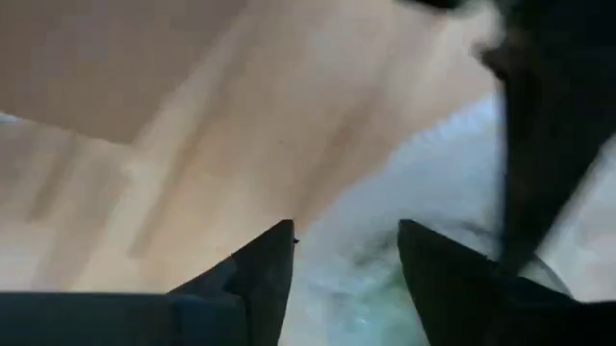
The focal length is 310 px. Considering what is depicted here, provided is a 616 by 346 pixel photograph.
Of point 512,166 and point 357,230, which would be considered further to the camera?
point 357,230

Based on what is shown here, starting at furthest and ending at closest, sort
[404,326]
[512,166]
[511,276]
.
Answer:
[404,326]
[512,166]
[511,276]

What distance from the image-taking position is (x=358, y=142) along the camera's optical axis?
220mm

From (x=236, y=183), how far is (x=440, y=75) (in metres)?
0.164

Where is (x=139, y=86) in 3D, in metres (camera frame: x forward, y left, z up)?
(0.237, 0.132, 0.069)

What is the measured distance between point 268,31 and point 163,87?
96 millimetres

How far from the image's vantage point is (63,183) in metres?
0.266

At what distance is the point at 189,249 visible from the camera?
9.34 inches

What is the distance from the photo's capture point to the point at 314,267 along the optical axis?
0.218m

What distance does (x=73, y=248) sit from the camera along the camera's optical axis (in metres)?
0.258

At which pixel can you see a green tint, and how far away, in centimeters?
[371, 294], 20.8 centimeters

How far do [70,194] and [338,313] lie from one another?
243 mm

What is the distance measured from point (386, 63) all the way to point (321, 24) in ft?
0.188

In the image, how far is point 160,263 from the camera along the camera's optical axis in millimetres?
241

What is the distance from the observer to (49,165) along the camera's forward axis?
0.887 feet

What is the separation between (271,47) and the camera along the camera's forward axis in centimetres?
23.8

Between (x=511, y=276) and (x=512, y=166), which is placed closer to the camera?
(x=511, y=276)

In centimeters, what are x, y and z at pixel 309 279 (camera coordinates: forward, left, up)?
(21.8, 0.1, -7.2)
